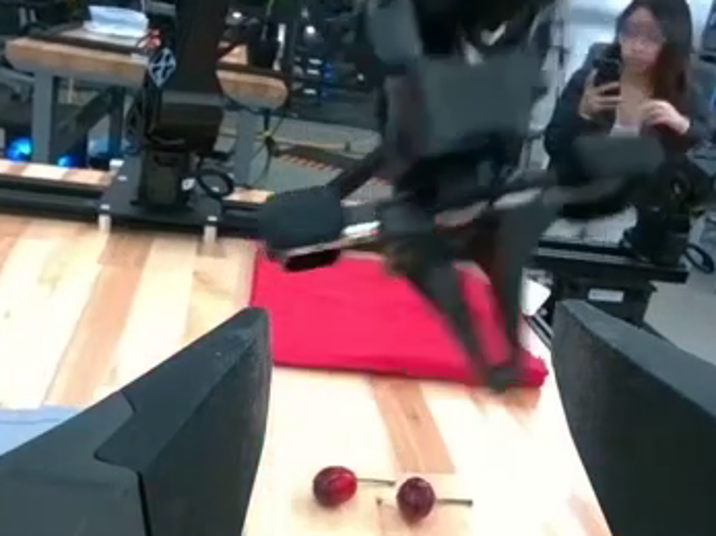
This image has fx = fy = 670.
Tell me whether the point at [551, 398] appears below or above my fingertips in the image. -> below
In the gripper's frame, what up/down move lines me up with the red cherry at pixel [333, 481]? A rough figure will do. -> down 8 inches
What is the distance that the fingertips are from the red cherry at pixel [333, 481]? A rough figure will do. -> ~11 inches
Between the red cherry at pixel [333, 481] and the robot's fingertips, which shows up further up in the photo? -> the robot's fingertips
